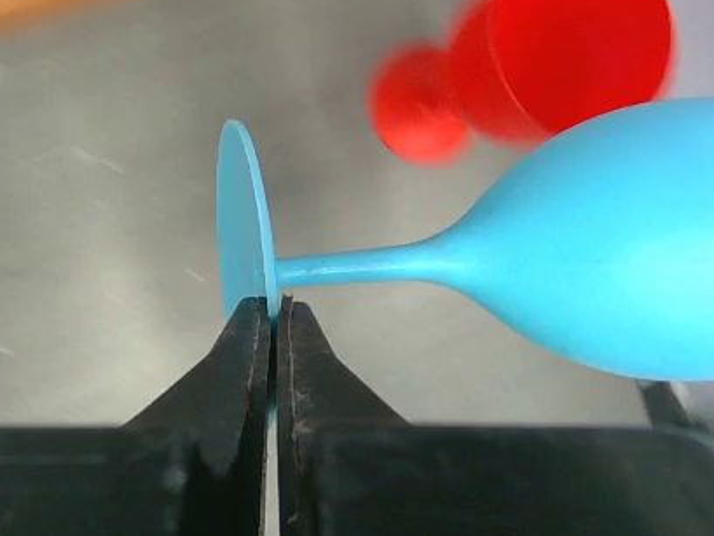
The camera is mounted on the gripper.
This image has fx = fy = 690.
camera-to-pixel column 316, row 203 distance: 424 mm
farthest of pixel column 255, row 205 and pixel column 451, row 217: Pixel column 451, row 217
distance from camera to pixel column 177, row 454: 40 mm
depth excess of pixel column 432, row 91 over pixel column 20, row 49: 66 mm
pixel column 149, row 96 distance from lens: 391 mm
